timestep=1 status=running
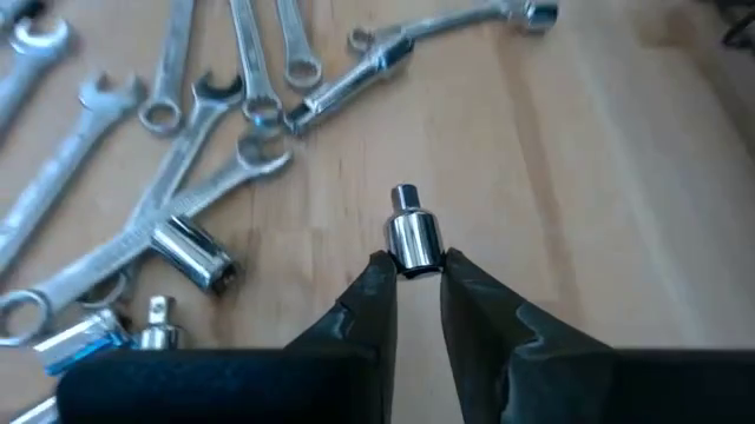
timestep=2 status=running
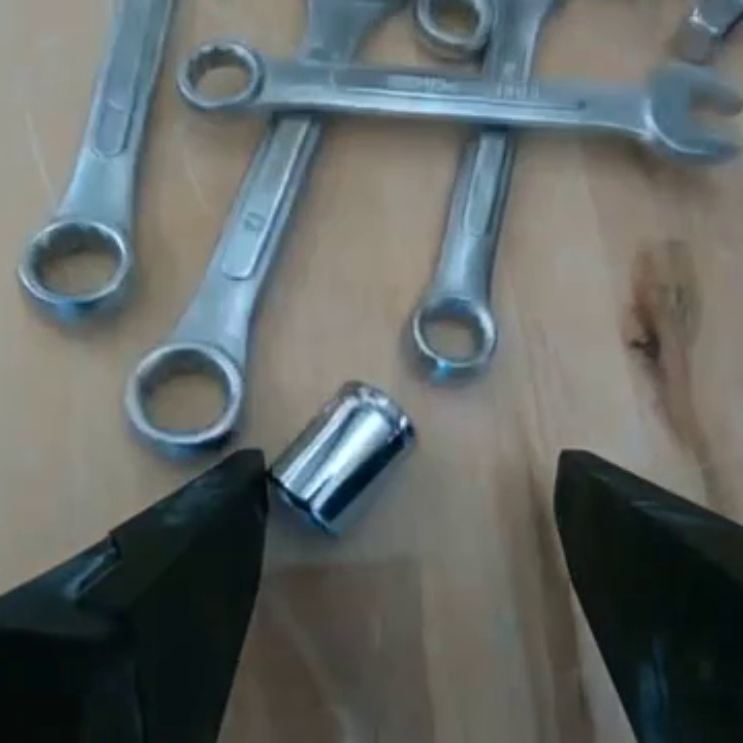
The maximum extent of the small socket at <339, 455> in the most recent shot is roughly 1 inch.
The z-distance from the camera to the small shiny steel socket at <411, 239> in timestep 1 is 4 inches.
